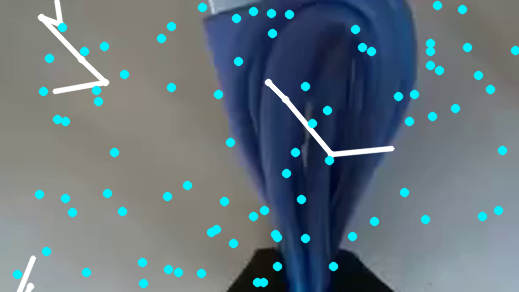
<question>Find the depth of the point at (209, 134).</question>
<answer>approximately 0.118 metres</answer>
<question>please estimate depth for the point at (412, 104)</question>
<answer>approximately 0.115 metres</answer>
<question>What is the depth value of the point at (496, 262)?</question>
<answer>approximately 0.128 metres</answer>
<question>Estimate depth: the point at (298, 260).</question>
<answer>approximately 0.097 metres</answer>
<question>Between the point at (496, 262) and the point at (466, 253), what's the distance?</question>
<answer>approximately 0.007 metres</answer>
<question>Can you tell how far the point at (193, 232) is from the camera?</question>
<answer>approximately 0.126 metres</answer>
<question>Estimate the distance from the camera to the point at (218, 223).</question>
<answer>approximately 0.125 metres</answer>
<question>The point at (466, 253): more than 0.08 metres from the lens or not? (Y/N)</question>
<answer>Y</answer>
